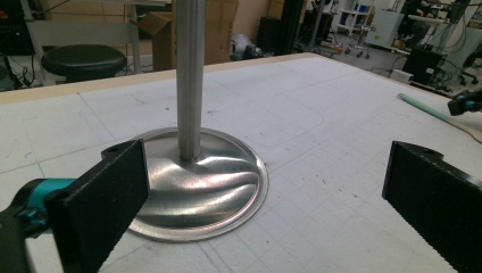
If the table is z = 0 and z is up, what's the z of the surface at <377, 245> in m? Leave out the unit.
0.000
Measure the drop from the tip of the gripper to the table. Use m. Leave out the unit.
0.087
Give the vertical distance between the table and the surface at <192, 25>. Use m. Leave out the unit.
0.124
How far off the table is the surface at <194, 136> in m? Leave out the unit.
0.032
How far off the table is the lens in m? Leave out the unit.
0.150
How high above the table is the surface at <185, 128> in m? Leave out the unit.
0.040
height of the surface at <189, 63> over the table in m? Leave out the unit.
0.099
